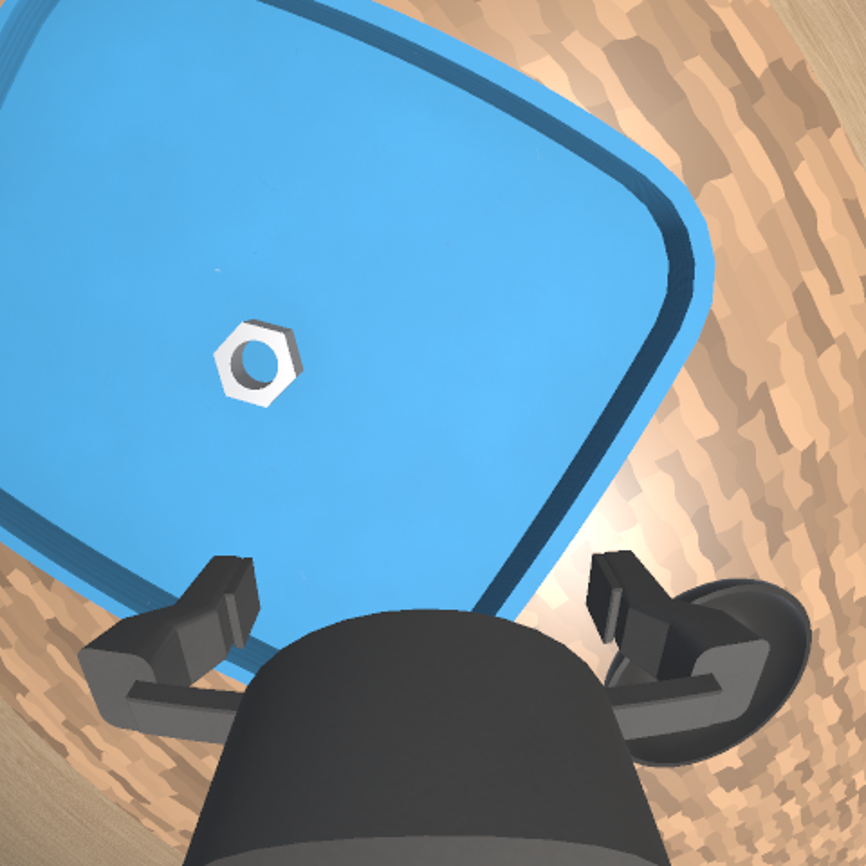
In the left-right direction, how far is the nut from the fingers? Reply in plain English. Compared with the fingertips, the nut sits off to the side by 6.3 cm left.
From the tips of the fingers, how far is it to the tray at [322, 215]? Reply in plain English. The tray is located 12.5 cm from the end effector's fingertips.
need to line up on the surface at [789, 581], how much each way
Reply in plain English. In the plane normal to the approach direction, the tool must move to align with the surface at [789, 581] by 17.4 cm right and 5.8 cm down.
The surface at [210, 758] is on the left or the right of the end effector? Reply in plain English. With respect to the fingers, the surface at [210, 758] is located on the left.
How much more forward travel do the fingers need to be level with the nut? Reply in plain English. The approach depth from the fingertips to the nut is about 6.8 cm.
